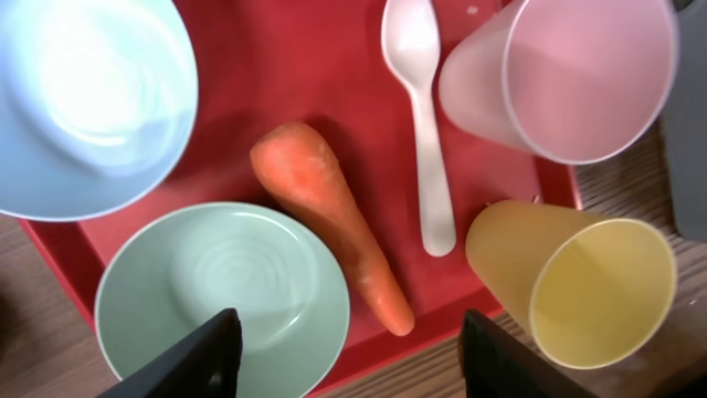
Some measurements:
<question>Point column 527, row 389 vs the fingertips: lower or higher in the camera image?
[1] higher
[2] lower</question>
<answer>[2] lower</answer>
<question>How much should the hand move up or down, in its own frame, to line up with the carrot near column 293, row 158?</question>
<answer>Up 0.6 in</answer>
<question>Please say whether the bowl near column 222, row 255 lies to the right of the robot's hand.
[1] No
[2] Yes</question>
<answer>[1] No</answer>
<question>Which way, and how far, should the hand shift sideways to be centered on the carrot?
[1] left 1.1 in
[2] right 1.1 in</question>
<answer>[1] left 1.1 in</answer>
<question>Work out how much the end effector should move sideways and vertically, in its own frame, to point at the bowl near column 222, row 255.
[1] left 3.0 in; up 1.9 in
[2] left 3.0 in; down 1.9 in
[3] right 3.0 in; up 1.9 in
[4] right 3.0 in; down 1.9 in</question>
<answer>[2] left 3.0 in; down 1.9 in</answer>
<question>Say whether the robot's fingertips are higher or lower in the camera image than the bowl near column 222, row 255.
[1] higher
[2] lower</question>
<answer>[2] lower</answer>
